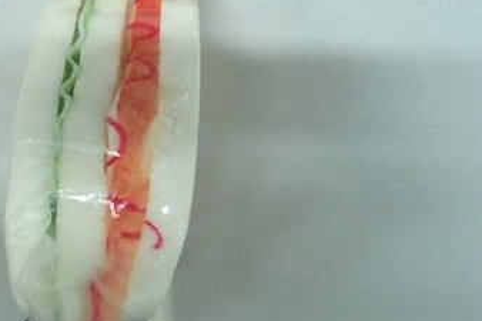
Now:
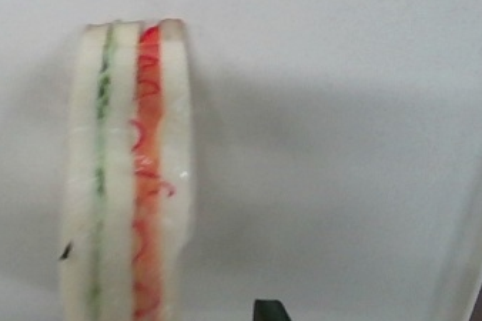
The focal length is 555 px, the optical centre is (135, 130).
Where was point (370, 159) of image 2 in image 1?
[475, 172]
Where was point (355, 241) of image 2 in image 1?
[461, 273]
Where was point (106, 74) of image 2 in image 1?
moved
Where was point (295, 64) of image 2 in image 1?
[376, 64]
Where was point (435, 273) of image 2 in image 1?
out of view
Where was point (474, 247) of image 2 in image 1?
out of view
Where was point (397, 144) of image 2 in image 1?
out of view
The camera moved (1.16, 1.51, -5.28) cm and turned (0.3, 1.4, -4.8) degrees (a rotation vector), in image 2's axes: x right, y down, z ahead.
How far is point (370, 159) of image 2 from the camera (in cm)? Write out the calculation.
In image 1: (475, 172)
Lens distortion: small
With the camera's turn undone = (475, 172) rotated by (-0.3, -1.4, 4.8) degrees = (452, 202)
Shift in x = 452 − 370 = 82 px
Pixels from centre = 452 − 135 = 317 px
Depth = (focal length × move right − pixels from centre × move ahead) / shift = (555 × 1.16 − 317 × (-5.28)) / 82 = (643.8 − (-1673.76)) / 82 = 2317.56 / 82 = 28.3 cm
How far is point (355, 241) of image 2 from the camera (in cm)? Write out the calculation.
In image 1: (461, 273)
Lens distortion: small
With the camera's turn undone = (461, 273) rotated by (-0.3, -1.4, 4.8) degrees = (431, 300)
Shift in x = 431 − 355 = 76 px
Pixels from centre = 431 − 135 = 296 px
Depth = (focal length × move right − pixels from centre × move ahead) / shift = (555 × 1.16 − 296 × (-5.28)) / 76 = (643.8 − (-1562.88)) / 76 = 2206.68 / 76 = 29.0 cm
